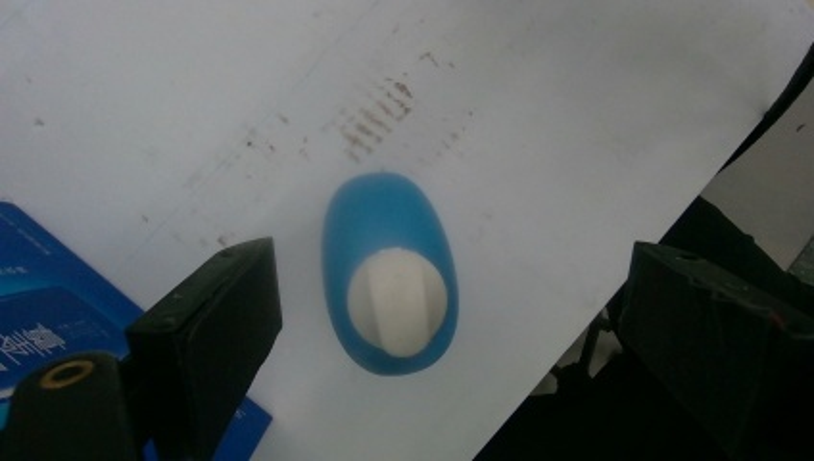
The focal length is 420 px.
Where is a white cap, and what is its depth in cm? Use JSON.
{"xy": [396, 292], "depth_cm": 12.8}
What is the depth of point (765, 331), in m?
0.062
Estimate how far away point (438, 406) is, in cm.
32.8
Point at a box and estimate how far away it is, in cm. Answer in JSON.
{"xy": [66, 314], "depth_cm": 23.6}
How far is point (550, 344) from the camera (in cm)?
33.7
